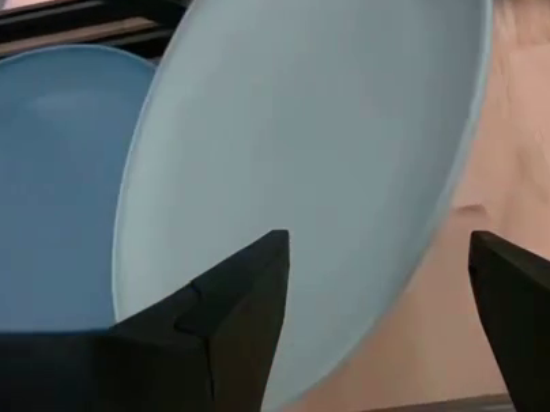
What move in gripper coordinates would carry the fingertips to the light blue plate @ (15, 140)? Left: 275 millimeters, down: 47 millimeters, forward: 244 millimeters.
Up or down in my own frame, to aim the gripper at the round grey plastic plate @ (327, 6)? Up.
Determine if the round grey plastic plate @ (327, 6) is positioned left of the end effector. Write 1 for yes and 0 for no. 1
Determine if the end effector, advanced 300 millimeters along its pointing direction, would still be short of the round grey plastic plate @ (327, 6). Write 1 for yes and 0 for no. 0
